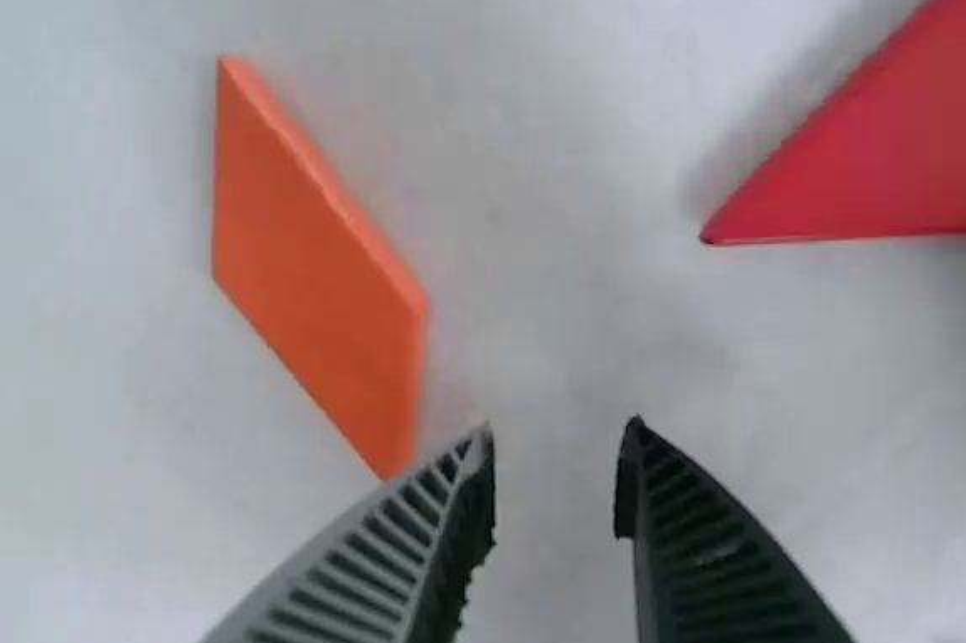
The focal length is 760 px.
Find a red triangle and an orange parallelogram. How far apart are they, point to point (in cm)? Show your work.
Red triangle: pixel (943, 132), depth: about 11.8 cm
Orange parallelogram: pixel (312, 266), depth: about 12.6 cm
Difference in the image plane: about 10.2 cm
Depth difference = 12.6 - 11.8 = 0.8 cm
Total distance = sqrt(difference in the image plane^2 + depth difference^2) = sqrt(10.2^2 + 0.8^2) = 10.2 cm
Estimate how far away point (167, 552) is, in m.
0.152
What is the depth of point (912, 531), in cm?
14.2
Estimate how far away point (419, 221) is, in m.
0.127
